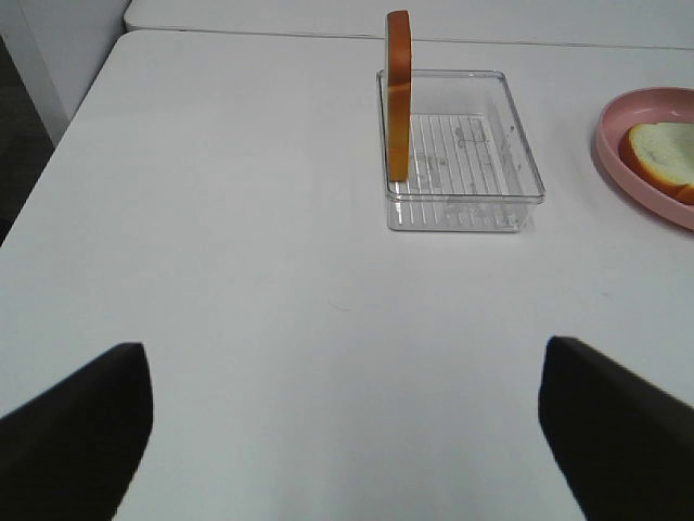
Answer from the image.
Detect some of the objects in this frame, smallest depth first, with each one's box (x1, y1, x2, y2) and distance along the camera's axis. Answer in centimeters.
bread slice: [385, 11, 411, 181]; 45.3 cm
bread slice: [619, 123, 694, 204]; 51.8 cm
pink plate: [595, 88, 694, 230]; 58.1 cm

